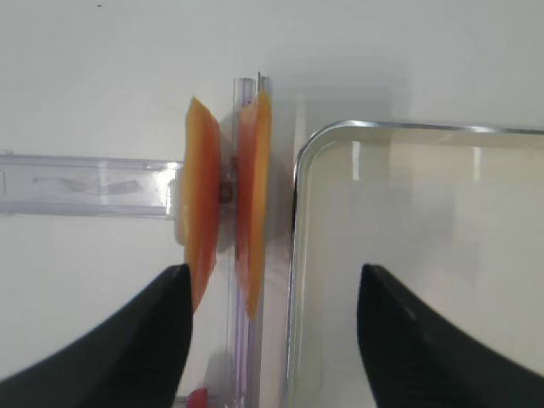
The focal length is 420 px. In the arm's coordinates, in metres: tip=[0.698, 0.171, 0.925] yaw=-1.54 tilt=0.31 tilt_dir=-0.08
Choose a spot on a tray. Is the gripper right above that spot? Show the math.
Tray: at (299, 171)
Spot straight below the gripper: (264, 218)
Offset right in the image ≈ 0.020 m
Offset up in the image ≈ 0.029 m
Image right, in the arm's axes = (cos(yaw), sin(yaw)) = (cos(-1.54), sin(-1.54)) = (0.031, -1.000)
Image up, in the arm's axes = (-sin(yaw), cos(yaw)) = (1.000, 0.031)
Move = offset right × image right + offset up × image up = 0.020 × (0.031, -1.000) + 0.029 × (1.000, 0.031) = (0.030, -0.019) m
Target = tip + move = (0.698, 0.171) + (0.030, -0.019) = (0.728, 0.152) m
Length of the move = √(0.030² + (-0.019)²) = 0.036 m
Lined up (within 0.02 m)? 0.036 ≥ 0.02, so no
